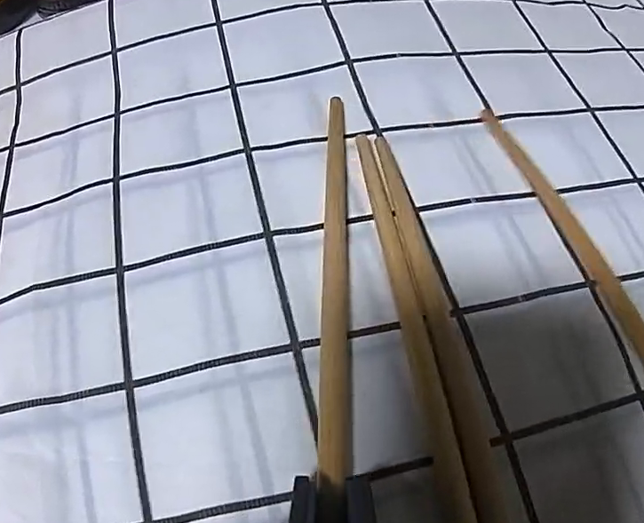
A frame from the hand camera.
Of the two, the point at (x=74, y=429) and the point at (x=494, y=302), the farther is the point at (x=494, y=302).
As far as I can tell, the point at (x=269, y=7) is 223 millimetres from the camera.
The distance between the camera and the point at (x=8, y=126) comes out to 203 millimetres.
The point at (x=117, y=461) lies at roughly 126 millimetres from the camera.
